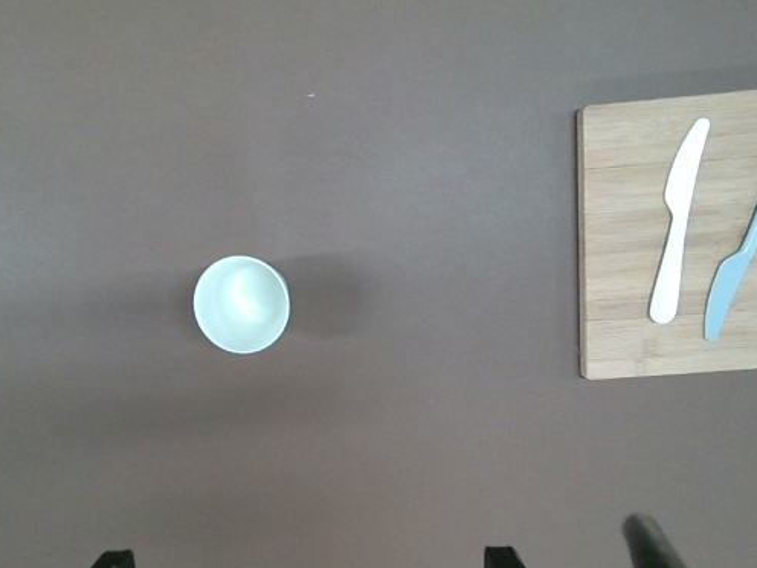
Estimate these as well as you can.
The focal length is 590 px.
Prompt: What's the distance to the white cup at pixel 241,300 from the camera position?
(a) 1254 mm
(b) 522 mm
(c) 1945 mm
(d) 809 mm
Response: b

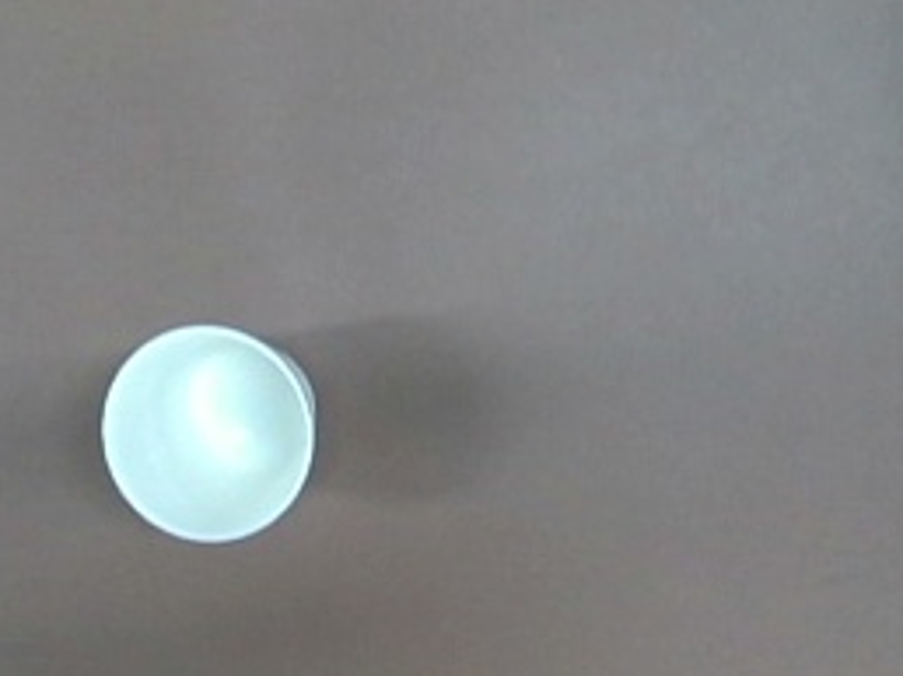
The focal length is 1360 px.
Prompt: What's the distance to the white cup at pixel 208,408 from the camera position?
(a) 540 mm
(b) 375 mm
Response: a

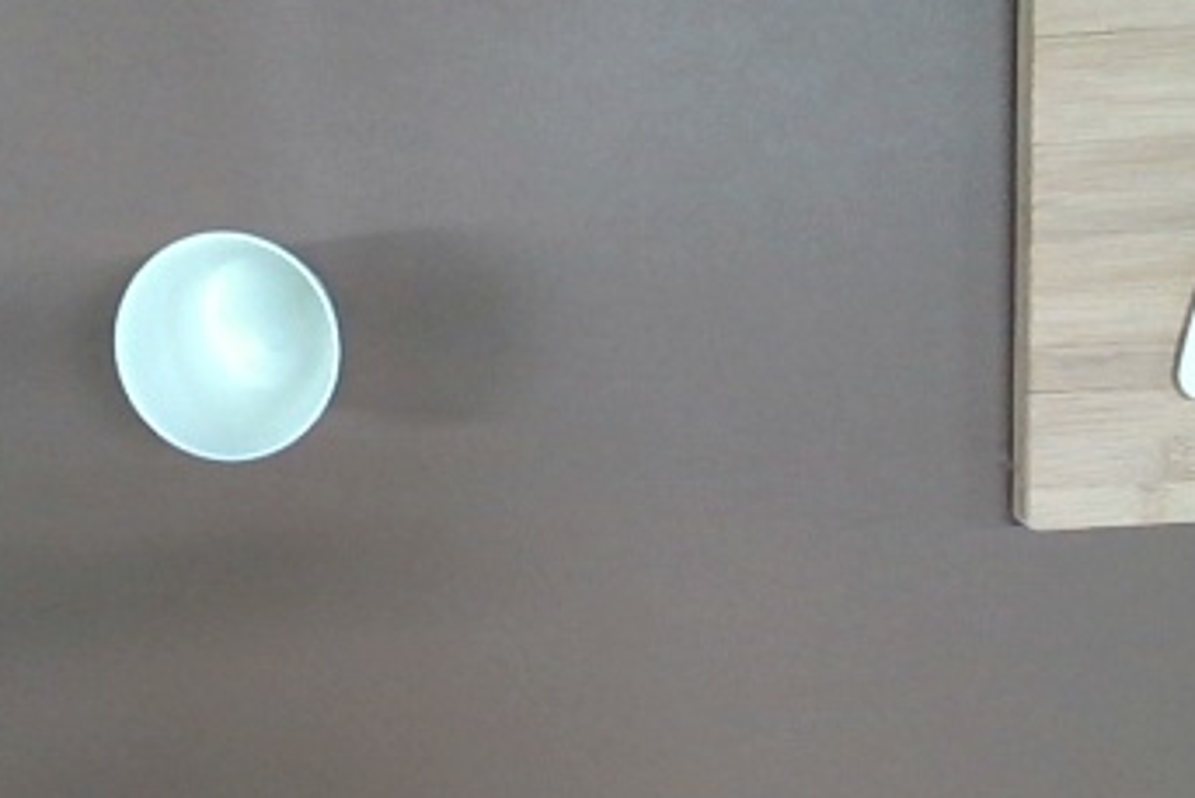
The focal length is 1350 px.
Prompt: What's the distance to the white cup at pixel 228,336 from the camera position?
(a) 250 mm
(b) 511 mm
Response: b

